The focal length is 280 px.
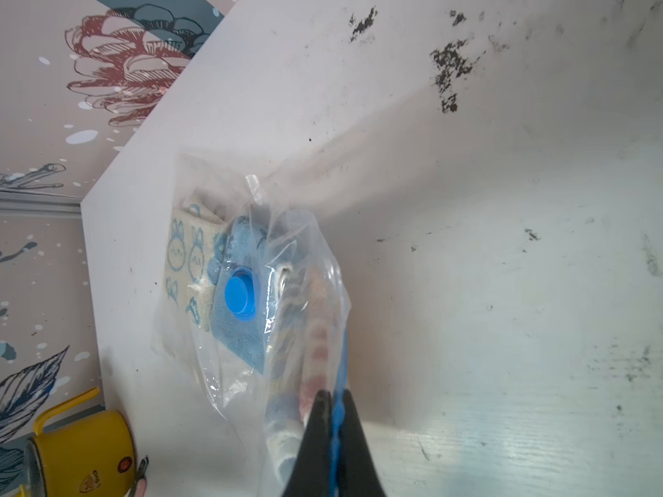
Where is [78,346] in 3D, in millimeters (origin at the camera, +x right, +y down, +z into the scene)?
(-603, 217, 668)

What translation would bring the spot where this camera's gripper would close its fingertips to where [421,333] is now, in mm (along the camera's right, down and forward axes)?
(69, 13, 123)

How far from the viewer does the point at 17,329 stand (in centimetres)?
60.1

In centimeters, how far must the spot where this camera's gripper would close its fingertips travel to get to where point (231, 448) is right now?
35.9

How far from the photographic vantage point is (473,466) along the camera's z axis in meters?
0.202

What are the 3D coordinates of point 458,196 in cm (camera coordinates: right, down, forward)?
(9.1, -3.4, 19.9)

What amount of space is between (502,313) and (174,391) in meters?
0.478

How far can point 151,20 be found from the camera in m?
0.366

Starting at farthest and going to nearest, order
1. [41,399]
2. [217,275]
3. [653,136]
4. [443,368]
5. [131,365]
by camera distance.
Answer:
[41,399], [131,365], [217,275], [443,368], [653,136]

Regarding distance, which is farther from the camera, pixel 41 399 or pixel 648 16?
pixel 41 399

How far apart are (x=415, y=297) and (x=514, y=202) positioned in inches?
3.61

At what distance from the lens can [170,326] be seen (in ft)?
1.465

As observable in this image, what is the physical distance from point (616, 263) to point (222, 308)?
331 millimetres

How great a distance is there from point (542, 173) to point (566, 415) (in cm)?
13.9

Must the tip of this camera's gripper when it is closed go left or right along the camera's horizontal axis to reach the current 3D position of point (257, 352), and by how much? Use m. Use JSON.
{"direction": "left", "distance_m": 0.077}

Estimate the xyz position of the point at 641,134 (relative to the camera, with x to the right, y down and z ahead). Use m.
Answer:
(0.166, -0.057, 0.147)

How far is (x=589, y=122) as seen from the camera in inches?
6.25

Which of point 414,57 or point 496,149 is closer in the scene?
point 496,149

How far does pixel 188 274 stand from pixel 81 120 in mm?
364

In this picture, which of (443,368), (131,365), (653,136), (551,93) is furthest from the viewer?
(131,365)

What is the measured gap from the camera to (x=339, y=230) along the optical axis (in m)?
0.257

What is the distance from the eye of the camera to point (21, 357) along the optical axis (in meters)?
0.596

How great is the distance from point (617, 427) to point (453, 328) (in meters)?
0.095

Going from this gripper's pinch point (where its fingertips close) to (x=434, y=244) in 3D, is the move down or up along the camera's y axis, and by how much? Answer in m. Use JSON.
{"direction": "up", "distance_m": 0.053}

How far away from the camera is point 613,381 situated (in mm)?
157

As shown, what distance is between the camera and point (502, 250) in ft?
0.605

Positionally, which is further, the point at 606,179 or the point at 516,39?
the point at 516,39
